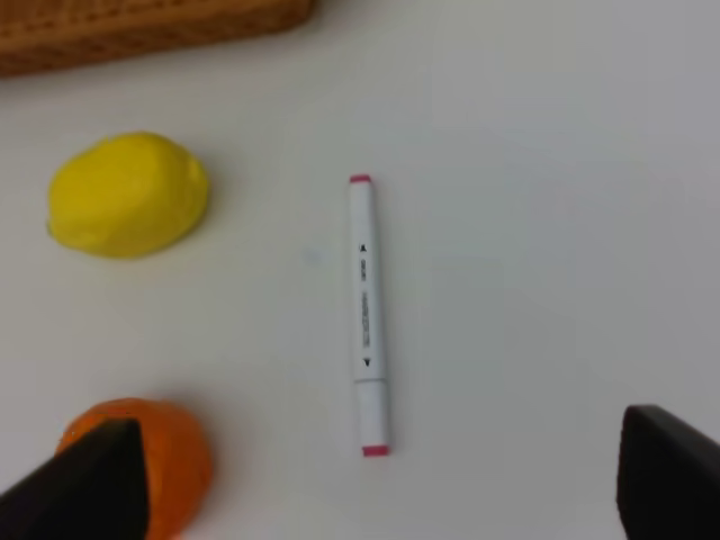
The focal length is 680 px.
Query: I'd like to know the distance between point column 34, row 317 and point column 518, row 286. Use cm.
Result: 26.0
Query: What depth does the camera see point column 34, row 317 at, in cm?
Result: 37.5
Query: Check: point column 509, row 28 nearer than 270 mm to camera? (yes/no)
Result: No
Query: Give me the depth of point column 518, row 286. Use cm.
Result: 33.5
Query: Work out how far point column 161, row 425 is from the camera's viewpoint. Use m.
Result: 0.305
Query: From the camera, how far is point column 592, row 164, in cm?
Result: 34.5
